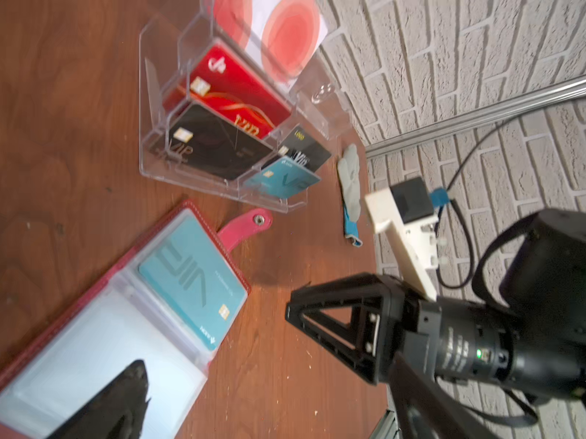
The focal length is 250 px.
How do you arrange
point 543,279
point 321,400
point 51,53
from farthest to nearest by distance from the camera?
point 321,400 → point 543,279 → point 51,53

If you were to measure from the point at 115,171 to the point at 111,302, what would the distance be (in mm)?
77

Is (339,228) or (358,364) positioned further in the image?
(339,228)

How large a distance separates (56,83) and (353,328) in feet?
0.83

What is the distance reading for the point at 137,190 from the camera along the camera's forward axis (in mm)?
161

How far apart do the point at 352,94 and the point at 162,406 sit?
0.71 meters

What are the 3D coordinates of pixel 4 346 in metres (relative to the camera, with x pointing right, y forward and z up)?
(-0.130, 0.097, -0.054)

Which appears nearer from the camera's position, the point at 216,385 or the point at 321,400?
the point at 216,385

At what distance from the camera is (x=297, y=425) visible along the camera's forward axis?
0.28m

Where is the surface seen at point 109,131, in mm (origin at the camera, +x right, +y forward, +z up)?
(-119, 151, 53)

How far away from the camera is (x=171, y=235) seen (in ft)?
0.55

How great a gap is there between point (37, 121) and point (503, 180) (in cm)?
89.1

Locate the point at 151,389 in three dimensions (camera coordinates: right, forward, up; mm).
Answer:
(-86, 139, -97)

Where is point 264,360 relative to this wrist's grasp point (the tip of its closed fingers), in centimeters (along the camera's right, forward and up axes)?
(-2.0, 15.6, -8.3)

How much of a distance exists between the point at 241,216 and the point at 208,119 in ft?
0.32

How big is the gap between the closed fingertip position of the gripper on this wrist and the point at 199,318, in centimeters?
10.6

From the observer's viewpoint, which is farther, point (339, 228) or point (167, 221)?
point (339, 228)

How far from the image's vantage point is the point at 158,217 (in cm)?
17.1

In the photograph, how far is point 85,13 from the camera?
0.492 feet

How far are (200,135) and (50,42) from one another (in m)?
0.09

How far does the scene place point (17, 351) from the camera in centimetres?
10.0

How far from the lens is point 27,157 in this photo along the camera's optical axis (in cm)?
11.4

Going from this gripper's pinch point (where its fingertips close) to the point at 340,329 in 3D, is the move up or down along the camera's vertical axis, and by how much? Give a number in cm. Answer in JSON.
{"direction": "down", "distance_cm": 3.3}

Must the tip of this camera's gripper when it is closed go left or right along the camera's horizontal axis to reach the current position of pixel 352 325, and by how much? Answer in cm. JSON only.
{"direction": "right", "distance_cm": 5.8}

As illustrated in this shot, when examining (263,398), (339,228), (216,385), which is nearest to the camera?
(216,385)

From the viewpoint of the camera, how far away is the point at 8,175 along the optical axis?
107mm

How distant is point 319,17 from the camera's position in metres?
0.20
